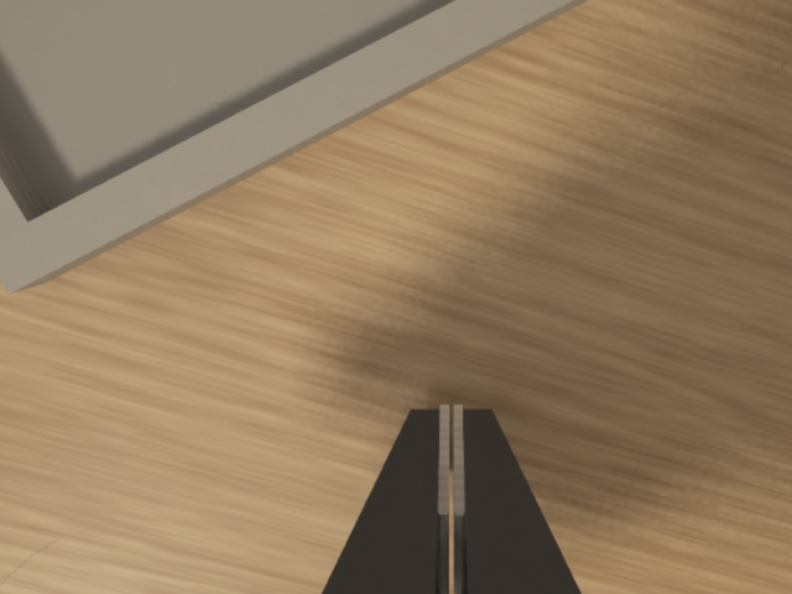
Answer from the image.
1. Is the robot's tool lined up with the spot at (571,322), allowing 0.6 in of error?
no
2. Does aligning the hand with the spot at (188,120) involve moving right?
no
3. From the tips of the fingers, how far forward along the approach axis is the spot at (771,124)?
3.1 cm
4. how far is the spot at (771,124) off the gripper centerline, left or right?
right: 5.4 cm
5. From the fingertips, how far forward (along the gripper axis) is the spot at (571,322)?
1.5 cm
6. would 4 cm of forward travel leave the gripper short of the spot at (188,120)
no
